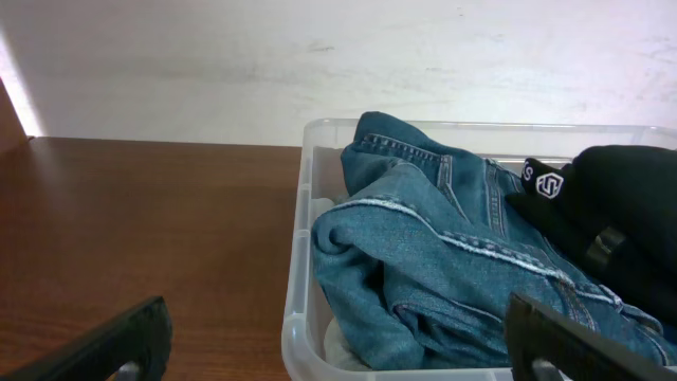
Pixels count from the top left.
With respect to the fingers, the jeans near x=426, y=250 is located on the right.
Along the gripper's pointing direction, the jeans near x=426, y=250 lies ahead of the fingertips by 7.3 cm.
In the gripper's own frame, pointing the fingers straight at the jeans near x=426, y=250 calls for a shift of 4.5 cm to the right and 3.2 cm down.
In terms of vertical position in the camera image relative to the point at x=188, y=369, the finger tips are further up.
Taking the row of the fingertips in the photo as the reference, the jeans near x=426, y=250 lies above it.
